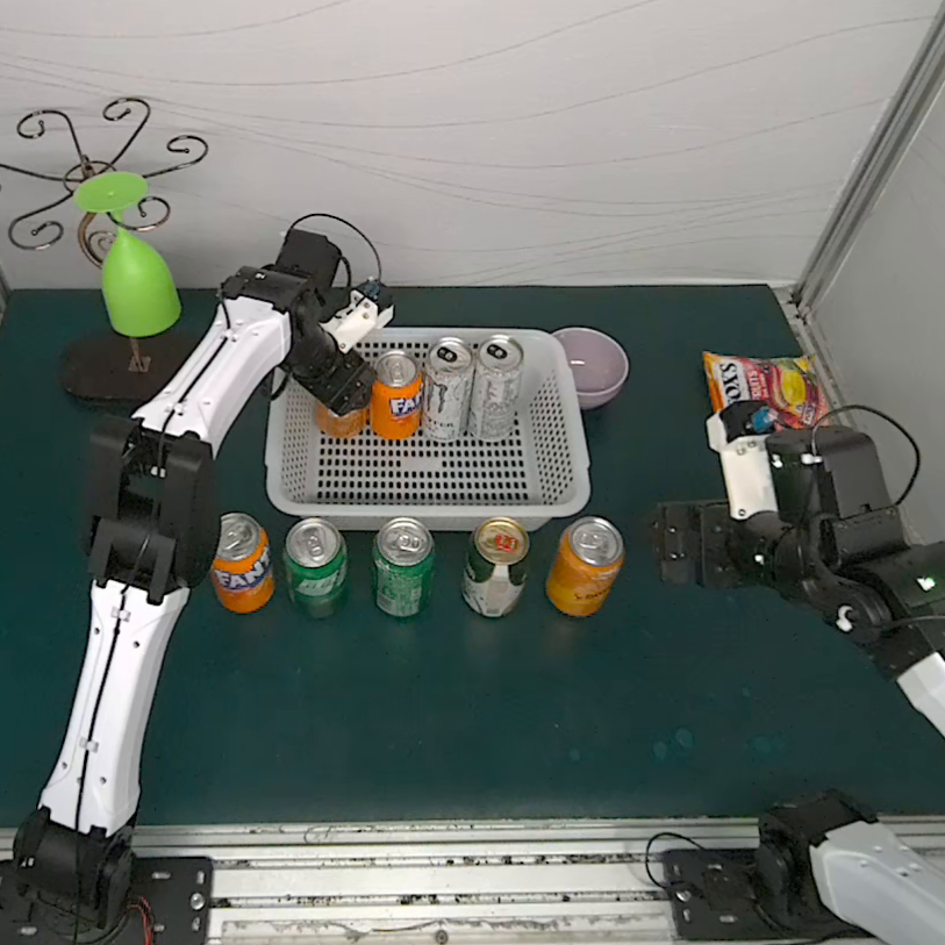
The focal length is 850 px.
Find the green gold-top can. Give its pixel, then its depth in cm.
(494, 581), 86.6 cm
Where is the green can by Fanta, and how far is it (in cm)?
(405, 545), 86.3 cm
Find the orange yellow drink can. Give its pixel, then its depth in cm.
(588, 555), 87.5 cm
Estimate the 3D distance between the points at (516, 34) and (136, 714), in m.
0.81
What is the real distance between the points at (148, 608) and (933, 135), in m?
1.04
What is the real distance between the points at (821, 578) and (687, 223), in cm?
74.3
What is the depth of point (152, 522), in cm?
64.8
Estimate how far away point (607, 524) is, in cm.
87.8
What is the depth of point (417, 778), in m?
0.84
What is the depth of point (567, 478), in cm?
95.1
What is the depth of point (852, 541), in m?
0.56
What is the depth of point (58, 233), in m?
0.84
